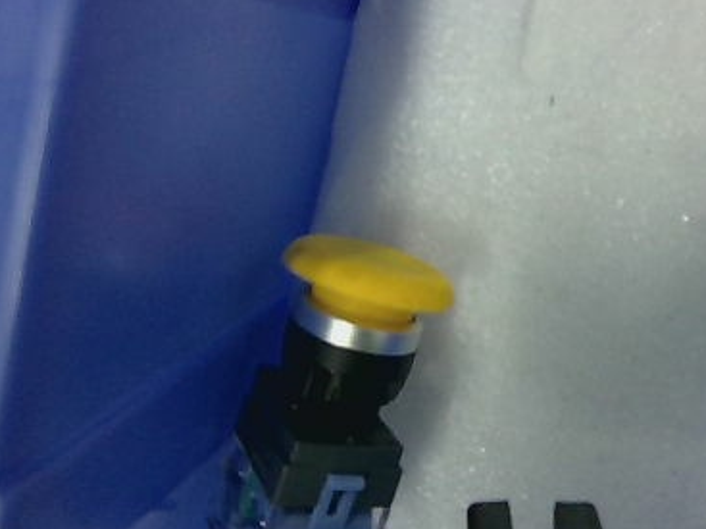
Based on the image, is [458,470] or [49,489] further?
[458,470]

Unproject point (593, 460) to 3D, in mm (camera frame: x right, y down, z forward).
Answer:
(59, 48, 216)

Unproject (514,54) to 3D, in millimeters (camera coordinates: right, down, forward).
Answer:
(37, -49, 203)

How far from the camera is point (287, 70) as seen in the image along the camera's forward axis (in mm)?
186

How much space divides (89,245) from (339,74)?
0.314 feet

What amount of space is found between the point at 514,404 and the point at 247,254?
0.247ft

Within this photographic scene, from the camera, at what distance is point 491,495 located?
0.735 ft

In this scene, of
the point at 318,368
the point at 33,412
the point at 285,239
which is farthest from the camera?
the point at 285,239

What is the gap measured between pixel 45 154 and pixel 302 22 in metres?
0.08

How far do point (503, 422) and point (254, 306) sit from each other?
0.07 m

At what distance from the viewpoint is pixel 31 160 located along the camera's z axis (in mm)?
121

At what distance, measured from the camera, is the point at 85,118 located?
0.13 meters

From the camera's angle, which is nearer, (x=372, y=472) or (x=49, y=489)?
(x=49, y=489)

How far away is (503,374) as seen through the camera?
21.7 cm

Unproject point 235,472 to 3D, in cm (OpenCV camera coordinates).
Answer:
(-2.7, 4.8, 21.4)

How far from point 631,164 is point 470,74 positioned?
4.3 cm

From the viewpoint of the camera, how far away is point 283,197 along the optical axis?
0.678ft

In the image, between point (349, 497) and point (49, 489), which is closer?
point (49, 489)

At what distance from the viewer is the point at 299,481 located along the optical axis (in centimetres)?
18.3

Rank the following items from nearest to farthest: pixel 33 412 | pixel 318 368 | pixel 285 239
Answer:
pixel 33 412
pixel 318 368
pixel 285 239

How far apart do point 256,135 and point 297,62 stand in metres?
0.02

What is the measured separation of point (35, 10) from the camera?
0.379 feet

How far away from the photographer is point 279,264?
0.716 ft
